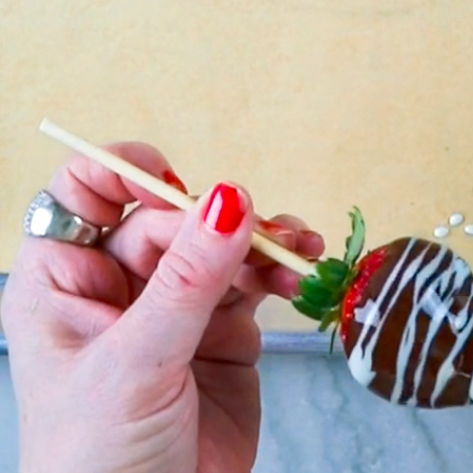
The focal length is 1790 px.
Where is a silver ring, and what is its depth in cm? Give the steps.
Position in the image: (58, 222)
Endpoints: (27, 210), (99, 240)
Apparent size = √((99 - 27)² + (240 - 210)²) = 78 px
Actual size ≈ 2.4 cm
Distance from the camera = focal length × actual size / apparent size = 1790 × 2.4 / 78 = 55.1 cm
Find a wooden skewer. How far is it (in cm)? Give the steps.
Position in the image: (168, 192)
Endpoints: (39, 123), (313, 271)
Apparent size = √((313 - 39)² + (271 - 123)²) = 311 px
Actual size ≈ 8.8 cm
Distance from the camera = focal length × actual size / apparent size = 1790 × 8.8 / 311 = 50.6 cm
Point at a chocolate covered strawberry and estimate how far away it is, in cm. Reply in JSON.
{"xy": [408, 322], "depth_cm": 50.2}
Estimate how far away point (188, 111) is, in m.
0.619
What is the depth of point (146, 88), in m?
0.619
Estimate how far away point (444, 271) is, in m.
0.510
